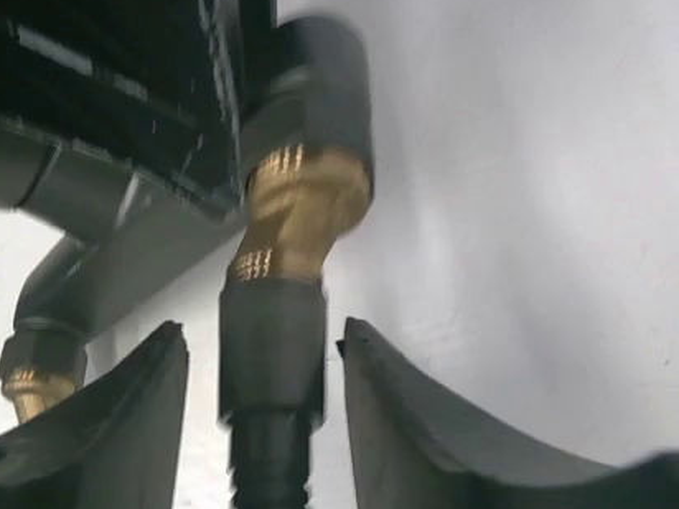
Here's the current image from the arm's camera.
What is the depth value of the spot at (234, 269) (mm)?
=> 125
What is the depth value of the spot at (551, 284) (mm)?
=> 234
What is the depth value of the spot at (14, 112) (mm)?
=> 123
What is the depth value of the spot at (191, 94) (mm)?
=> 125
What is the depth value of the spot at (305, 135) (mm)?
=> 127
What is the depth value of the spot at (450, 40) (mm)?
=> 258
